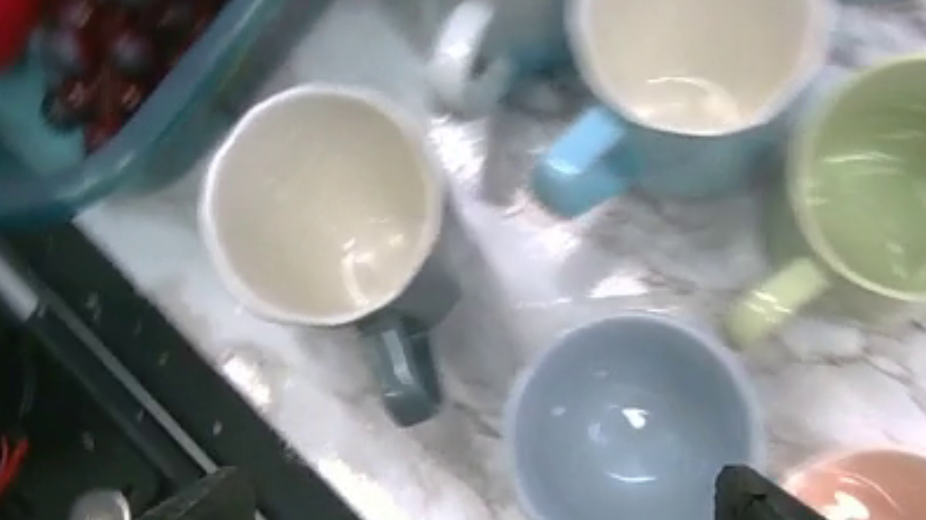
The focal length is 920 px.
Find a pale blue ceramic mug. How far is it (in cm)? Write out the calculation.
Location: (699, 15)
Edge pixels: (571, 43), (804, 87)
Size in pixels = sqrt((804 - 571)^2 + (87 - 43)^2) = 237 px
Physical size ≈ 7.7 cm
Distance = focal length * physical size / size in pixels = 920 * 7.7 / 237 = 29.9 cm
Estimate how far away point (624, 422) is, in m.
0.39
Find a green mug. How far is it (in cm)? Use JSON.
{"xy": [924, 190], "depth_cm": 38.7}
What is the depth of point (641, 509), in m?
0.37
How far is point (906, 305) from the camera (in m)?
0.32
